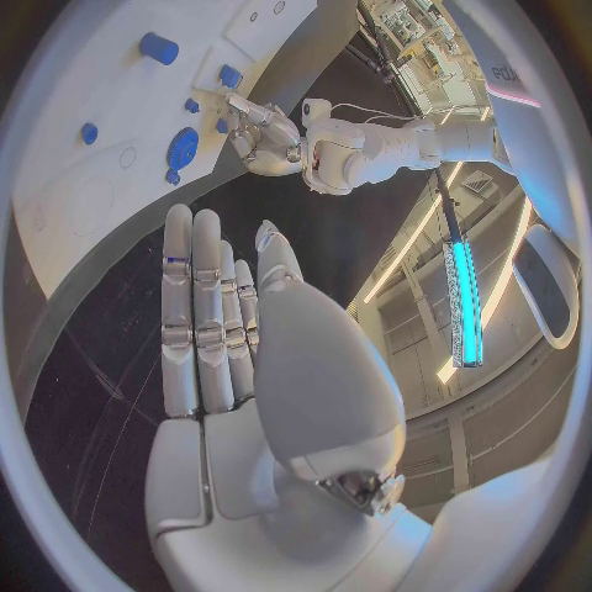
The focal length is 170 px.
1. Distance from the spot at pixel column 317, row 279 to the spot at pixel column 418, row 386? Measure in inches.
About 88.4 in.
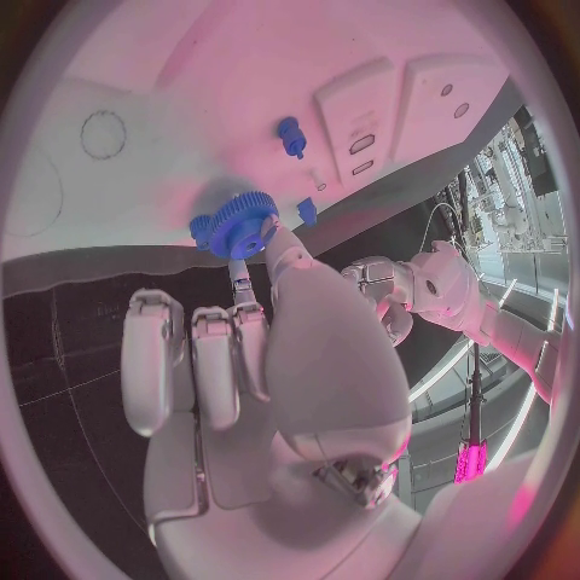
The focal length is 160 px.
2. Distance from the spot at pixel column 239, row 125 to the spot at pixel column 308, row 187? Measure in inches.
About 4.2 in.
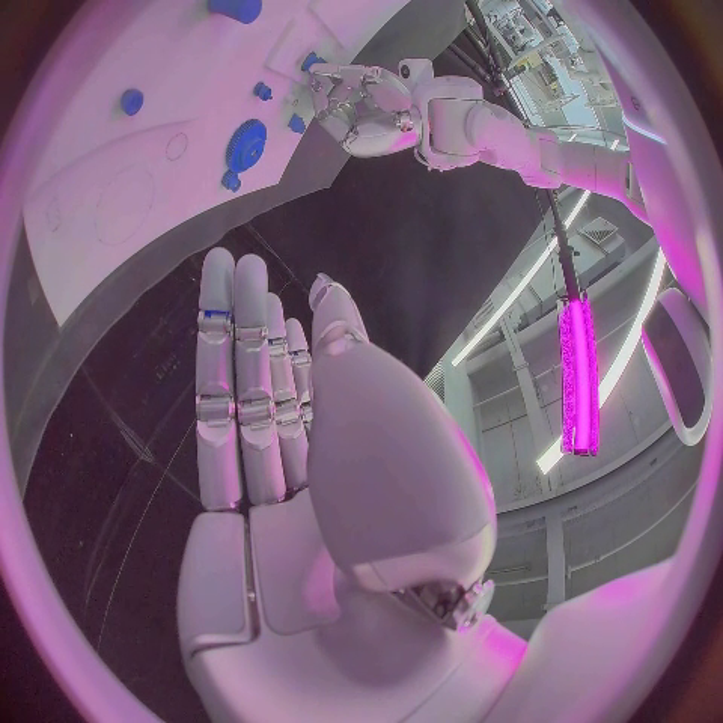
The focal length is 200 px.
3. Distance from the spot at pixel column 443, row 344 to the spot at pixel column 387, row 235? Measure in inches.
About 27.9 in.
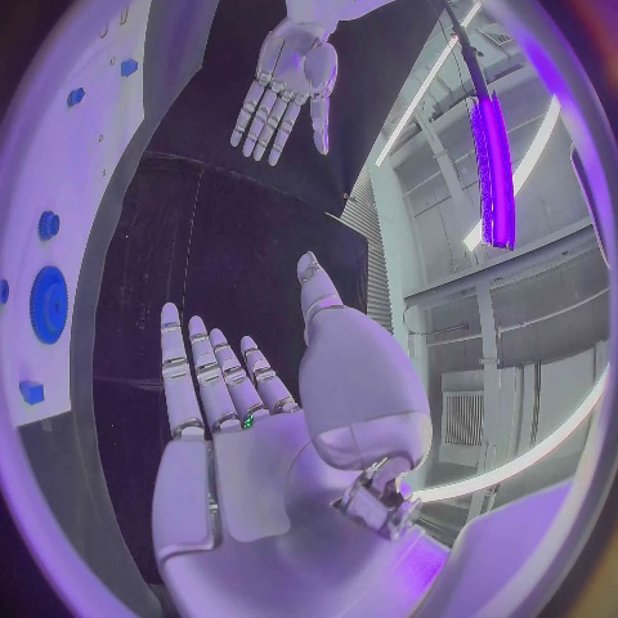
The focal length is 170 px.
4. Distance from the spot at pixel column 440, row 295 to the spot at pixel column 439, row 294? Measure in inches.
About 0.8 in.
